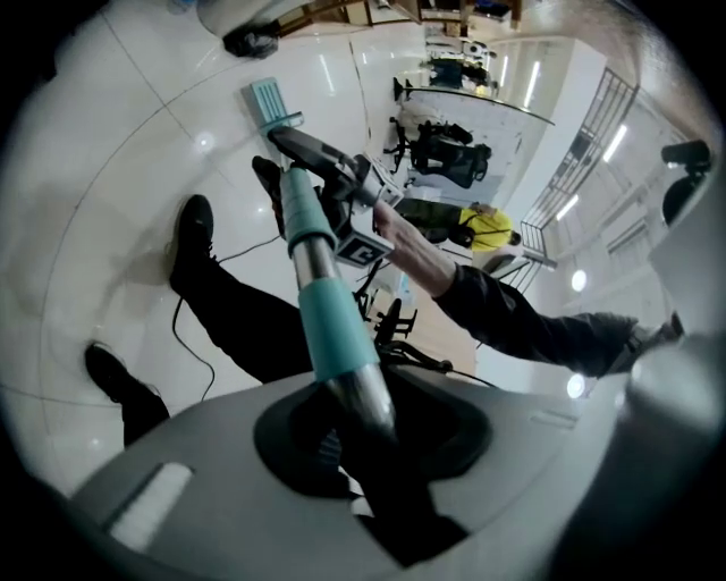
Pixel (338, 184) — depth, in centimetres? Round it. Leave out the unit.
17
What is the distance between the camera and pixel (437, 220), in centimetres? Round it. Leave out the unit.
169
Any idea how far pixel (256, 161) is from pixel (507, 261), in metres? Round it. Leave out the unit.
4.49
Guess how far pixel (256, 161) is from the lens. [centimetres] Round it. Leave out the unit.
15
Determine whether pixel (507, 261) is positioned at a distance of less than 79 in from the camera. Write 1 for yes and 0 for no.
0
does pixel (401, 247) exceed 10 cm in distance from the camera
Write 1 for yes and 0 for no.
1
